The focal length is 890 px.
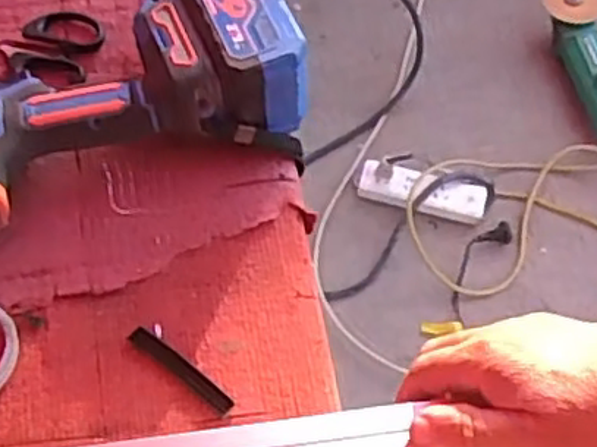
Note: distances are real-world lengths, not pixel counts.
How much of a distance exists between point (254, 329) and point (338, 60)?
1046 millimetres

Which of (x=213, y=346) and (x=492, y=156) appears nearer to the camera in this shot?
(x=213, y=346)

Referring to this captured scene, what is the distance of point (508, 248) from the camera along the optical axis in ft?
4.351

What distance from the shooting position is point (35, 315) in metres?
0.503

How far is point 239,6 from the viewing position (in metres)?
0.515

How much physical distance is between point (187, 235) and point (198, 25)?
123mm

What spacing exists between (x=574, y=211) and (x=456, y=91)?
27.3cm

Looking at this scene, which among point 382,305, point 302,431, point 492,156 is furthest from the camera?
point 492,156

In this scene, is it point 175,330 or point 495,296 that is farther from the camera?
point 495,296

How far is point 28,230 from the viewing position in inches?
20.72

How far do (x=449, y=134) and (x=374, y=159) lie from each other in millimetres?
153

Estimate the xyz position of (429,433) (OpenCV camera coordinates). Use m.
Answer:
(0.064, 0.104, 0.439)

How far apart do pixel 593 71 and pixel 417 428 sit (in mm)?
1119

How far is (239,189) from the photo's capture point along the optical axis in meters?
0.545

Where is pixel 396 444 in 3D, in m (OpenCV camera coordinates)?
(0.050, 0.112, 0.449)

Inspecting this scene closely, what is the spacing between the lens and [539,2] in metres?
1.552

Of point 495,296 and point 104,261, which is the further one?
point 495,296

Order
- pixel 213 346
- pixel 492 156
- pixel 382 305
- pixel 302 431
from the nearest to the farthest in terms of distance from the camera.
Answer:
1. pixel 302 431
2. pixel 213 346
3. pixel 382 305
4. pixel 492 156

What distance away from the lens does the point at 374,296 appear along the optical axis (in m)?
1.275

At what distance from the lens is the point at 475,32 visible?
1.502 m

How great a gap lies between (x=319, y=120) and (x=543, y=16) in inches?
17.46

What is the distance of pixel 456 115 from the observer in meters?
1.450

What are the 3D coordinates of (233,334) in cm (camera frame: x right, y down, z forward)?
(-3.7, 6.4, 50.6)
